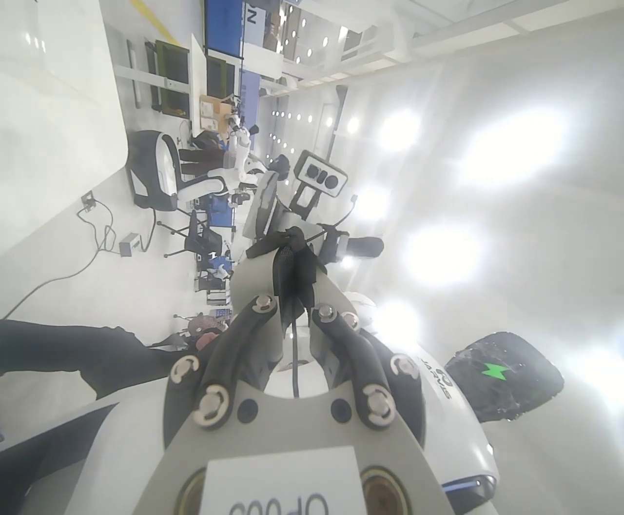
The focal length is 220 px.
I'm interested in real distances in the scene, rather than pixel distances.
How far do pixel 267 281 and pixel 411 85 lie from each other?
594.6 centimetres

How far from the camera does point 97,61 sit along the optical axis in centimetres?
34.9

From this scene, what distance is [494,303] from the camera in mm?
3553

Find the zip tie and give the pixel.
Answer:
(292,244)

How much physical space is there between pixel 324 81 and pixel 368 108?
66.86 inches

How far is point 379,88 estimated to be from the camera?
4.918m

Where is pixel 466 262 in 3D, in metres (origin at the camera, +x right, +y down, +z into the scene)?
(2.933, 0.119, 3.836)

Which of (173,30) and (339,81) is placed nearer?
(173,30)

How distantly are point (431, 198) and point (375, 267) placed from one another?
195.1 centimetres

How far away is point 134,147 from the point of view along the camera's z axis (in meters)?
1.782

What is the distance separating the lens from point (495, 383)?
472 millimetres

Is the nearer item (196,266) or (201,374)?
(201,374)

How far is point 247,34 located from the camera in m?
4.597

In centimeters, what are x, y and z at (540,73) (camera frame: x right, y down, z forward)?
(337.7, -255.7, 305.0)

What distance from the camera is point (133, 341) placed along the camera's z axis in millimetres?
797

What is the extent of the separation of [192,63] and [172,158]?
0.885 meters

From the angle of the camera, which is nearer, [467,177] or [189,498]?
[189,498]

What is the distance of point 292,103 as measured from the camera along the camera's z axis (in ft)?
20.775
